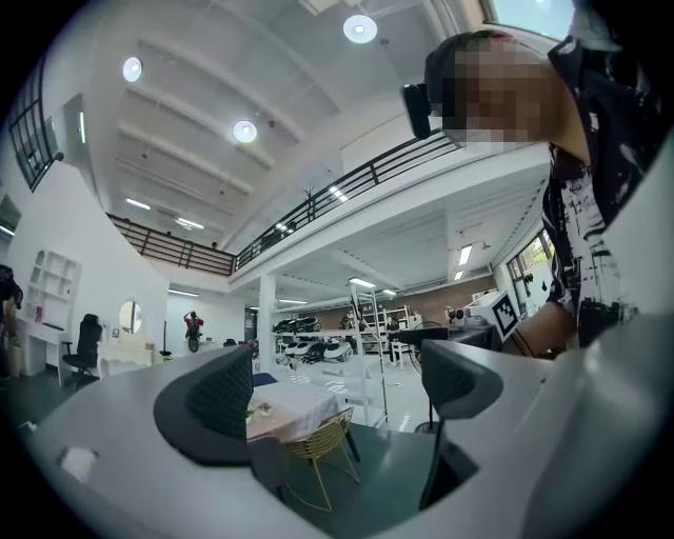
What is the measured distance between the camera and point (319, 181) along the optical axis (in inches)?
150.91

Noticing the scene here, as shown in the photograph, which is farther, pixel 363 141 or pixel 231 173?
pixel 231 173

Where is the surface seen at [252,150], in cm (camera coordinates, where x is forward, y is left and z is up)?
(367.6, 248.7, 348.4)

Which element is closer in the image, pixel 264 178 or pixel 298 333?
pixel 298 333

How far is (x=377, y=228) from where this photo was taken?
196.2cm

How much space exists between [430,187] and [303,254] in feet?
6.540

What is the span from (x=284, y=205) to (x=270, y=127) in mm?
2264

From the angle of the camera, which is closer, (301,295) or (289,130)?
(289,130)

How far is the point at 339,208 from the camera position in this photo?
2.140 m

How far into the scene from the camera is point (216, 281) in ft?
14.411

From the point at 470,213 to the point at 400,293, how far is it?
4785mm

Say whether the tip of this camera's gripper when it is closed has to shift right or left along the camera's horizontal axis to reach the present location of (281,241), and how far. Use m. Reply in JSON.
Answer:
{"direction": "left", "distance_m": 1.062}

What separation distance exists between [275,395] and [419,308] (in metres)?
6.374

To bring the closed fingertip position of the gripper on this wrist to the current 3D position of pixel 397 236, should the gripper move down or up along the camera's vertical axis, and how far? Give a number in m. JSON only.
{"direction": "up", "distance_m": 0.655}

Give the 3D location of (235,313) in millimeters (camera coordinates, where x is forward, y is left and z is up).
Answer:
(5357, 3891, -1683)

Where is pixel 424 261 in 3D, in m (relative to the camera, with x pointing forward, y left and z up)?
(3.934, -2.327, 0.201)

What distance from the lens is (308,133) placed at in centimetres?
353.7

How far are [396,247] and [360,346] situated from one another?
7.186 ft

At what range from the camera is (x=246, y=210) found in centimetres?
495.9

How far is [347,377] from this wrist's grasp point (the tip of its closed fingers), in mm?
2917

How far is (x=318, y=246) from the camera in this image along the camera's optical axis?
237.0cm

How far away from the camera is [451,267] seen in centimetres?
428.9

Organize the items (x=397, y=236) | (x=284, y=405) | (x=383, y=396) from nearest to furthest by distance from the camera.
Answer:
(x=284, y=405)
(x=383, y=396)
(x=397, y=236)

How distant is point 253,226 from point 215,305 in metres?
3.159

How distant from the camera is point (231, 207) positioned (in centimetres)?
544.1

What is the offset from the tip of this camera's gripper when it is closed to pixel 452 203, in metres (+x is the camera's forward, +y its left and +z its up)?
(1.365, -1.267, 0.783)

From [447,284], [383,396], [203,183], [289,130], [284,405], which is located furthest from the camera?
[447,284]
